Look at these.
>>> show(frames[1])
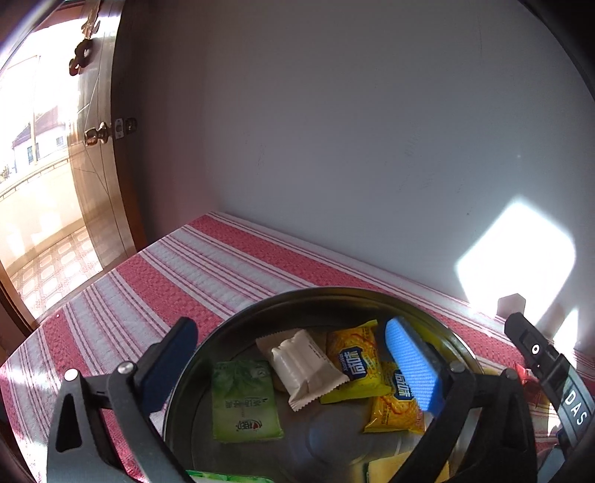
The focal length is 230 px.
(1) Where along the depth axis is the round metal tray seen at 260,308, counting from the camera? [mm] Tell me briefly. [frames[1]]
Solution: Roughly 200 millimetres from the viewpoint.
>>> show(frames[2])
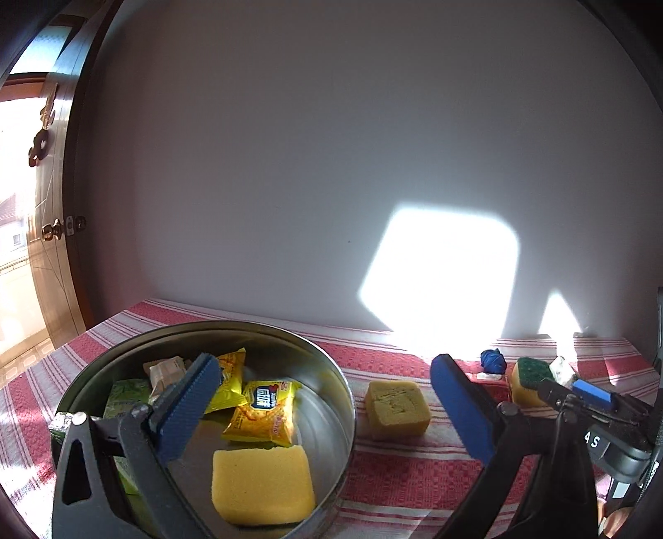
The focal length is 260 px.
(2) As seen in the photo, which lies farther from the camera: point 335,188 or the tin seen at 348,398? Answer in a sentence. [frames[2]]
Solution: Point 335,188 is deeper.
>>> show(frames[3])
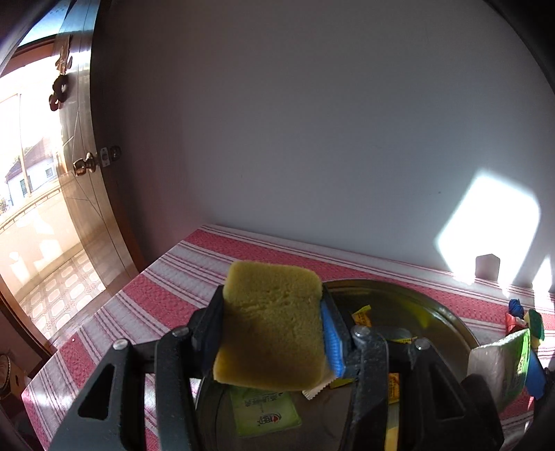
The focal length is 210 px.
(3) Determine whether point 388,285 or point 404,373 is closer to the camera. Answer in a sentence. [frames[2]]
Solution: Point 404,373 is nearer.
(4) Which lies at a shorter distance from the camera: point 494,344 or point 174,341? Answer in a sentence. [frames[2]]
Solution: Pretty sure it's point 174,341.
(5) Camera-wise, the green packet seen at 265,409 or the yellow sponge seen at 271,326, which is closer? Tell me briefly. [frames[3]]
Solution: Should be the yellow sponge.
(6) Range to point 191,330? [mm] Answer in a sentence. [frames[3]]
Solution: The camera is 80 millimetres from point 191,330.
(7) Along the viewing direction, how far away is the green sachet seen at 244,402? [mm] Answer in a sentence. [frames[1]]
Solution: It's about 149 millimetres away.
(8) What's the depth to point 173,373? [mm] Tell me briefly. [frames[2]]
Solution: Roughly 205 millimetres from the viewpoint.
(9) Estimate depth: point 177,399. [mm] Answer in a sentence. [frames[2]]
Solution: The depth is 71 millimetres.
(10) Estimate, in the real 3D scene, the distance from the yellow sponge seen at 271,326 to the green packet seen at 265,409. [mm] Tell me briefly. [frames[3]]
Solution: Approximately 104 millimetres.
